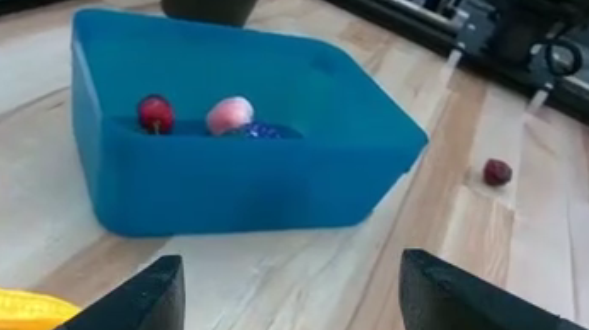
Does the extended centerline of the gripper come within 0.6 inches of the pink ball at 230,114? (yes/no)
no
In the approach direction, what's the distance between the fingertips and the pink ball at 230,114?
25.3 centimeters
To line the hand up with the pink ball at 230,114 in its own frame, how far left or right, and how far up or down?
left: 1.6 centimeters and down: 2.6 centimeters
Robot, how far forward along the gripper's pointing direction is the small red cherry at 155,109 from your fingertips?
24.9 centimeters
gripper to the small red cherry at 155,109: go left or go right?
left
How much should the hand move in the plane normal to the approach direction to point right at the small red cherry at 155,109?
left: 6.4 centimeters and down: 2.2 centimeters
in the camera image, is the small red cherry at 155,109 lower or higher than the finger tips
higher
